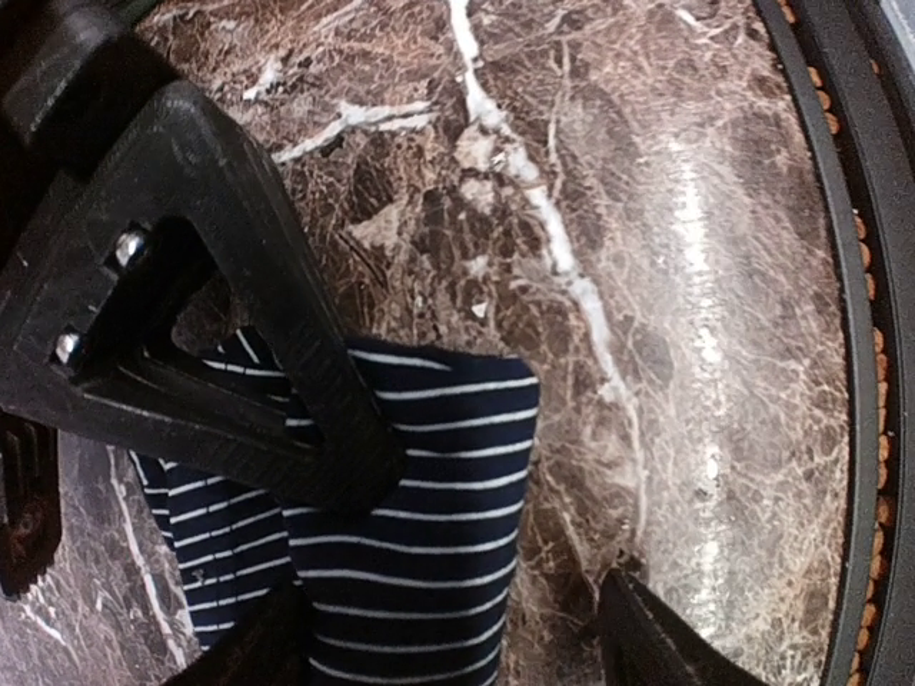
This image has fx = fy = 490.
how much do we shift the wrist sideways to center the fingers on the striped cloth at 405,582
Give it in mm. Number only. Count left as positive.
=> 10
